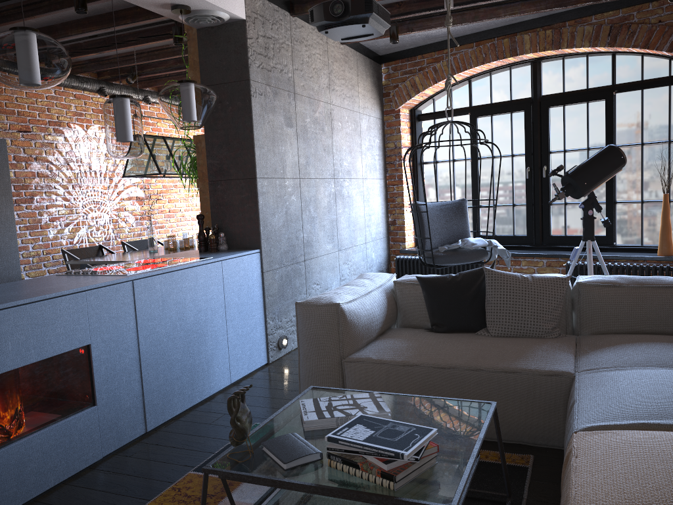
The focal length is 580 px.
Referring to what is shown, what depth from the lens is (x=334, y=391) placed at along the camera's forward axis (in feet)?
7.74

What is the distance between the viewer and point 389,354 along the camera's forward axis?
2.98 metres

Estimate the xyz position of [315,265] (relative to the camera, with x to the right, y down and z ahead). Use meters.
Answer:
(-0.18, 0.08, 4.95)

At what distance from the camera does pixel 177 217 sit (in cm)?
800

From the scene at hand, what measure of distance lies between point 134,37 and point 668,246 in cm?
500

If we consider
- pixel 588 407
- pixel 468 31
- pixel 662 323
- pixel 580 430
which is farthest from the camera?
pixel 468 31

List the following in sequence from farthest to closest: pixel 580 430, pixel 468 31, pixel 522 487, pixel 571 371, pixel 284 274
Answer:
pixel 468 31, pixel 284 274, pixel 571 371, pixel 522 487, pixel 580 430

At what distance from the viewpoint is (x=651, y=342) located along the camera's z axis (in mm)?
2763

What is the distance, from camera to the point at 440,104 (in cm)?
4300

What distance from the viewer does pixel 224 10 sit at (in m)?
3.75

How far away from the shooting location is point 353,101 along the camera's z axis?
5.81 meters

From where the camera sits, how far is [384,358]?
2.94 m

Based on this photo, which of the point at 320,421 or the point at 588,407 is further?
the point at 588,407

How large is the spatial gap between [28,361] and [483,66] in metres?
5.03

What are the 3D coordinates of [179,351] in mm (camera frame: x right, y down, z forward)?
(-889, 539, 3305)

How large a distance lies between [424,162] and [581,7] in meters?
2.25

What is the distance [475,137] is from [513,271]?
1514 millimetres

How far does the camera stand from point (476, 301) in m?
3.23

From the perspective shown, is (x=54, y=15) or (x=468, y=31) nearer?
(x=54, y=15)

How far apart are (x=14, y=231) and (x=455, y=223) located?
3714 mm

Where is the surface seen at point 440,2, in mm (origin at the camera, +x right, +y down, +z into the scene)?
(826, -2007, 4621)

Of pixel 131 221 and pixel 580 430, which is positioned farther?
pixel 131 221

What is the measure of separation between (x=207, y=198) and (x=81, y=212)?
2733mm
